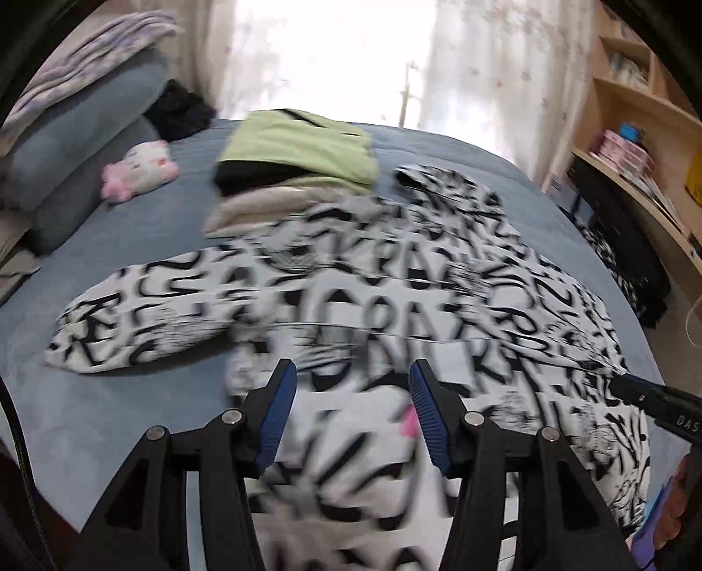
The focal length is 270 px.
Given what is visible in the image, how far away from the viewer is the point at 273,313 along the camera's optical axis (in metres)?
0.289

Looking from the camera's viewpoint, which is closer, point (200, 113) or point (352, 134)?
point (352, 134)

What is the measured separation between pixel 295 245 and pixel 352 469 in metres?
0.302

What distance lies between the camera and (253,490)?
15.8cm

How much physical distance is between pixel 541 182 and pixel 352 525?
5.202 ft

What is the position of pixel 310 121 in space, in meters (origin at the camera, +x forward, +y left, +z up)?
(0.502, 0.085, 0.390)

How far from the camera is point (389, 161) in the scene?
720 millimetres

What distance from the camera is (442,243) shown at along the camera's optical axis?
45.6cm

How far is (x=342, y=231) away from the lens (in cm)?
40.9

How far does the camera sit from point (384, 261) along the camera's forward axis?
15.75 inches

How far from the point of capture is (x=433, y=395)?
0.088m

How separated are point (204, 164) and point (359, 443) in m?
0.776

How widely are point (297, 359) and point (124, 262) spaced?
0.374 meters

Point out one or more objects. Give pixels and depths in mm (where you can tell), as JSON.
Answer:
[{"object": "pillows", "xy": [88, 132]}, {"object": "bed", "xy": [132, 417], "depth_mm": 195}, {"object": "white jacket", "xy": [395, 308], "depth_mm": 347}]

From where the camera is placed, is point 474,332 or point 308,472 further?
point 474,332

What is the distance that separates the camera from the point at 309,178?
379 mm

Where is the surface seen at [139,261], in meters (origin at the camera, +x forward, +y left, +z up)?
(0.358, 0.358, 0.064)
